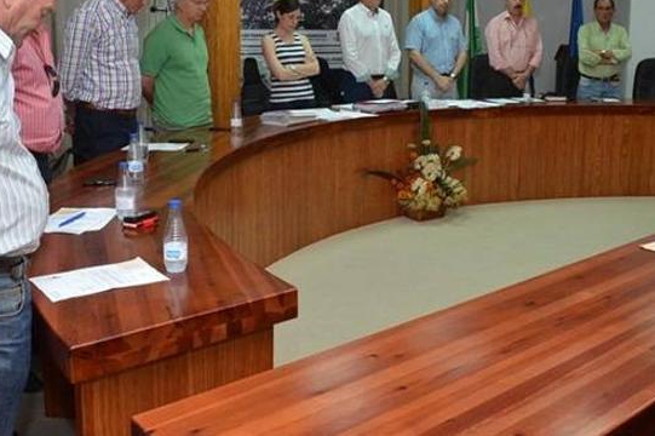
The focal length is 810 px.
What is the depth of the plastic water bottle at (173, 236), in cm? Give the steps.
Opposite edges: (175, 198), (175, 274)
Actual size: about 18.7 cm
Size in the image = 274 - 198 = 76 px
Distance from the camera = focal length * actual size / size in the image = 810 * 18.7 / 76 = 199.3 cm
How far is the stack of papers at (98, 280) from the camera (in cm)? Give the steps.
Opposite edges: (39, 291), (156, 268)
Actual size: about 28.0 cm
Size in the image = sqrt((156 - 39)^2 + (291 - 268)^2) = 119 px
Distance from the camera = focal length * actual size / size in the image = 810 * 28.0 / 119 = 190.6 cm
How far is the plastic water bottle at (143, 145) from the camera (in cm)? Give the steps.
Opposite edges: (141, 123), (146, 163)
Actual size: about 16.6 cm
Size in the image = sqrt((146 - 141)^2 + (163 - 123)^2) = 40 px
Distance from the camera = focal length * actual size / size in the image = 810 * 16.6 / 40 = 336.2 cm
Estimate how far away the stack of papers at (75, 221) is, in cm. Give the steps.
Opposite edges: (47, 220), (114, 219)
Actual size: about 19.7 cm
Size in the image = sqrt((114 - 47)^2 + (220 - 219)^2) = 67 px
Distance from the camera = focal length * actual size / size in the image = 810 * 19.7 / 67 = 238.2 cm
